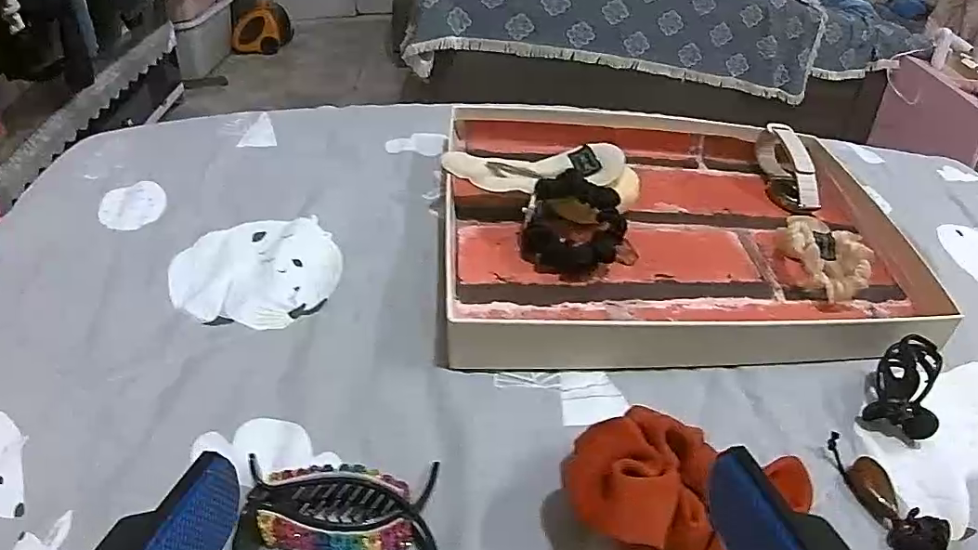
[INFO] camera-nearest of the multicoloured hair clip at (338, 515) and the black scrunchie at (544, 246): multicoloured hair clip
[INFO] width of the black scrunchie at (544, 246) (centimeters): 6.0
